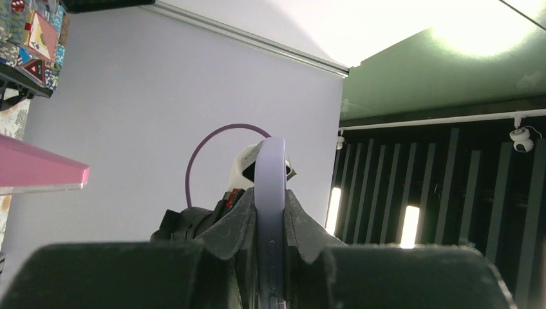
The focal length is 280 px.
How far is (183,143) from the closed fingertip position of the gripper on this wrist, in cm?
76.0

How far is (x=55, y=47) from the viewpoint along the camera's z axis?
0.59 meters

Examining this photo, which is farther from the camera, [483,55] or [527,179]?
[527,179]

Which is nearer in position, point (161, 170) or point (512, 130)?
point (161, 170)

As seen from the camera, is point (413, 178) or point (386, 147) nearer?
point (413, 178)

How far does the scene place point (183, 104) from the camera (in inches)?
33.47

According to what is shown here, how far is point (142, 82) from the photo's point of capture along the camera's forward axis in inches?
31.70

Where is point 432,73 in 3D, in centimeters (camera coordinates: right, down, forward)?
(84.1, -44.9, 146.0)

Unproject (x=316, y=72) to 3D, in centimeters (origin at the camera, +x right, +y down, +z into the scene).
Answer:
(15.7, -31.6, 102.9)

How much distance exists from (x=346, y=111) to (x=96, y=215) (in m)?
2.15

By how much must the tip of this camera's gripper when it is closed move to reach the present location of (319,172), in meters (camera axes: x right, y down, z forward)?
(0.171, 0.039, 0.884)

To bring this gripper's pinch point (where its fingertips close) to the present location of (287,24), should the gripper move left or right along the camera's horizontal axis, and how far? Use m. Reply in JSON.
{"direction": "right", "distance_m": 0.042}

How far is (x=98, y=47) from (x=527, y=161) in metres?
2.02

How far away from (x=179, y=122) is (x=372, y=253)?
0.88 meters

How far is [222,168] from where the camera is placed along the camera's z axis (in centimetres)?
89.8

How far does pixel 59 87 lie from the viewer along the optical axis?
2.391 feet

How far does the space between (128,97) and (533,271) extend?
76.89 inches

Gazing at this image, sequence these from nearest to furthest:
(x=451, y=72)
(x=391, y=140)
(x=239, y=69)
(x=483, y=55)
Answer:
(x=239, y=69) < (x=483, y=55) < (x=451, y=72) < (x=391, y=140)

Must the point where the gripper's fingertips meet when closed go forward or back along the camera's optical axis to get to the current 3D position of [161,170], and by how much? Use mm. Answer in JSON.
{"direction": "forward", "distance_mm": 682}

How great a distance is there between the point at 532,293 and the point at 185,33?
1.95 meters

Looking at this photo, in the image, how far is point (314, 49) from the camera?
95.3 cm

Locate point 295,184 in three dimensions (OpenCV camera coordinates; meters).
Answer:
(0.077, 0.097, 0.997)

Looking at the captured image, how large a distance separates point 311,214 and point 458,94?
1278 mm

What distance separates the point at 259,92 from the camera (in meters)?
0.94

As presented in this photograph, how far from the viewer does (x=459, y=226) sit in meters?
1.77

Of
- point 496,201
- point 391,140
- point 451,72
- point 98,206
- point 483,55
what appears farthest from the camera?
point 391,140

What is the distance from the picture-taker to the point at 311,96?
1.02 m
